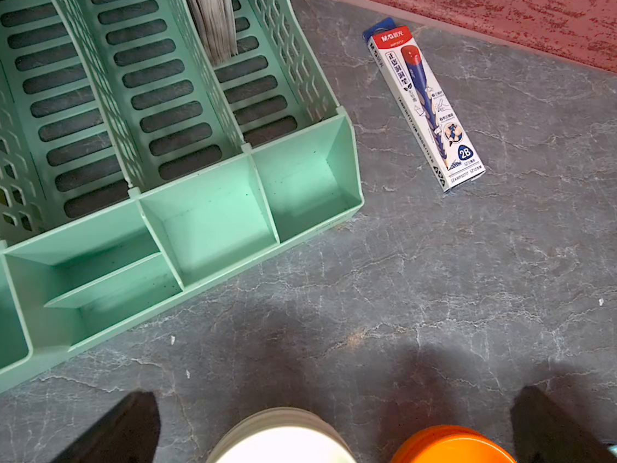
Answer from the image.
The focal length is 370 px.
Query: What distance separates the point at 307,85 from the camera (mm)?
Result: roughly 331 mm
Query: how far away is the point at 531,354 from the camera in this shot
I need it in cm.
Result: roughly 36.0 cm
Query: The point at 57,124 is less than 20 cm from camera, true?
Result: no
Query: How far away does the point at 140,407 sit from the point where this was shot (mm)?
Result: roughly 96 mm
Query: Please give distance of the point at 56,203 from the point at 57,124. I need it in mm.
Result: roughly 72 mm
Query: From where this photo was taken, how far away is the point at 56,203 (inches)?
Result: roughly 12.9 in
